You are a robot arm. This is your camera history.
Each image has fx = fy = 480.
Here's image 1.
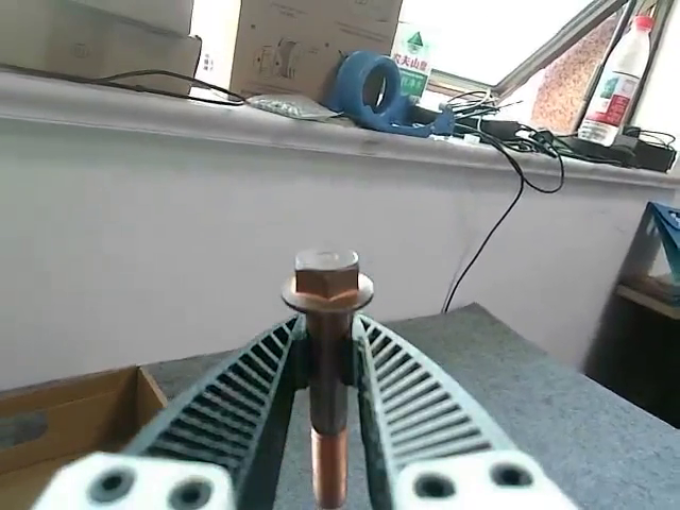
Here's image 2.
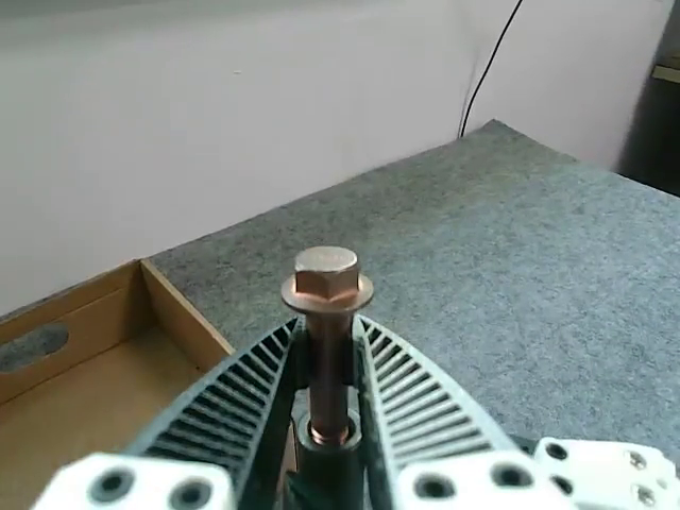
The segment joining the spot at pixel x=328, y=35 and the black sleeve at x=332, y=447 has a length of 424 millimeters.
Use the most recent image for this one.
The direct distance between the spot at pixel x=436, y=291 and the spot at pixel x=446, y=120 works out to 299 millimeters.
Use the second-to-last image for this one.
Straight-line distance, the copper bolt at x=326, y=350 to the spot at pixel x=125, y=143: 337 millimeters.
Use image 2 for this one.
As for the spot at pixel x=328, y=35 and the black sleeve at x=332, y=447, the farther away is the spot at pixel x=328, y=35.
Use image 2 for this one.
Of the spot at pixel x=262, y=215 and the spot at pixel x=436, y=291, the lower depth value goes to the spot at pixel x=436, y=291.
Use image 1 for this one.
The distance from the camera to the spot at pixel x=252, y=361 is 100 millimeters.
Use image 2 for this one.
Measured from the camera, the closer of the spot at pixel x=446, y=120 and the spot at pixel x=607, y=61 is the spot at pixel x=446, y=120.
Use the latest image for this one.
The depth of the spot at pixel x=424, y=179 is 572 millimeters.
